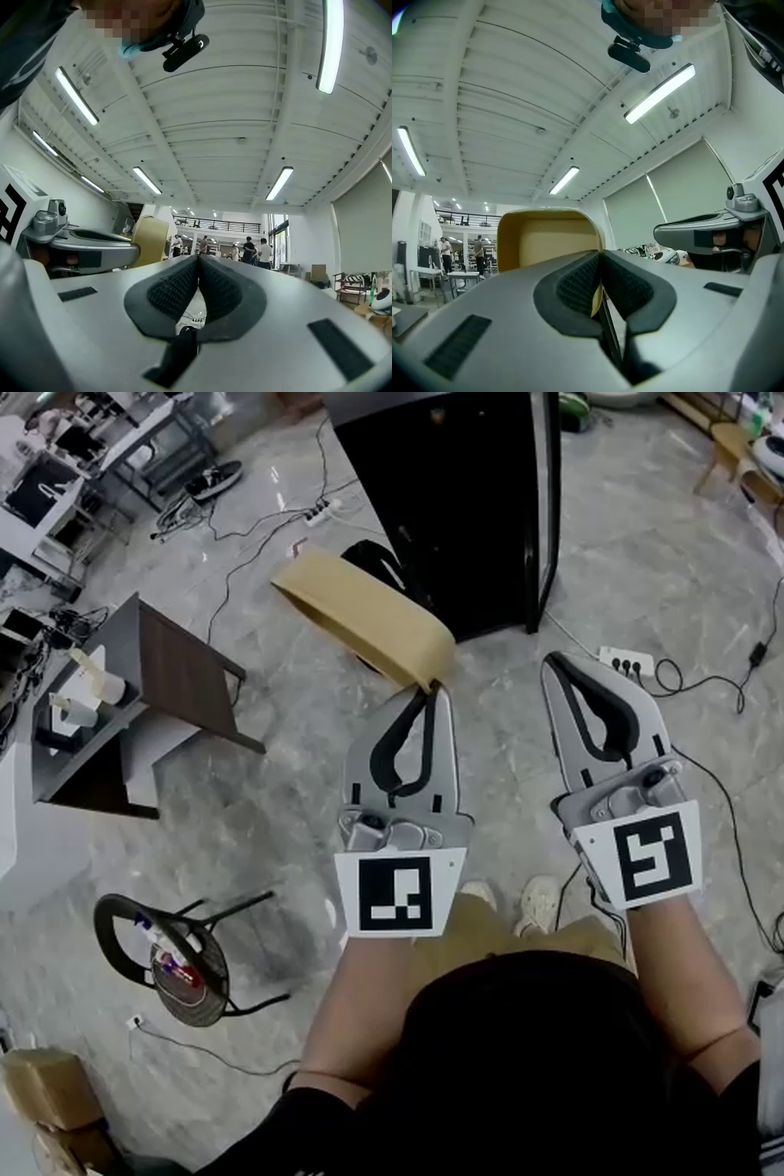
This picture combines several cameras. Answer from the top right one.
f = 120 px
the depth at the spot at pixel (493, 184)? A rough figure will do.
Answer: 352 cm from the camera.
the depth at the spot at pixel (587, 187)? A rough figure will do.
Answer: 406 cm from the camera.
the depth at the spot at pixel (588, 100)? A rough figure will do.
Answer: 155 cm from the camera.
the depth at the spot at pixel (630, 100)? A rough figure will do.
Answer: 150 cm from the camera.
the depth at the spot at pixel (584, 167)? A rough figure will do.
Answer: 312 cm from the camera.
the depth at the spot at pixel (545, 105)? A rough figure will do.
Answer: 160 cm from the camera.
